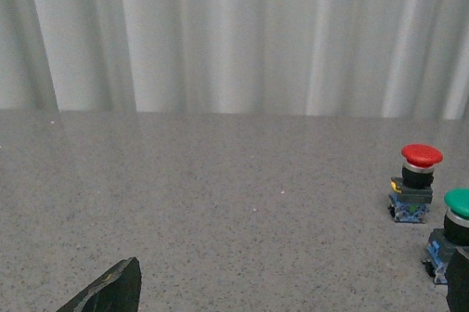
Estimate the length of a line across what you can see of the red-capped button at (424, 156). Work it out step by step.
Physical size ≈ 3.6 cm
Edge pixels: (403, 156), (442, 156)
Size in pixels = 442 − 403 = 39 px
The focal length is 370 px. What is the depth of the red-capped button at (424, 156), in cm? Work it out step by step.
Distance = focal length × physical size ÷ size in pixels = 370 × 3.6 ÷ 39 = 34.2 cm
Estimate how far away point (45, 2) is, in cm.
60.4
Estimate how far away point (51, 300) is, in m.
0.29
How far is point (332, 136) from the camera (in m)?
0.60
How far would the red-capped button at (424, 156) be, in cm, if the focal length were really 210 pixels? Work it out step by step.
Distance = focal length × physical size ÷ size in pixels = 210 × 3.6 ÷ 39 = 19.4 cm
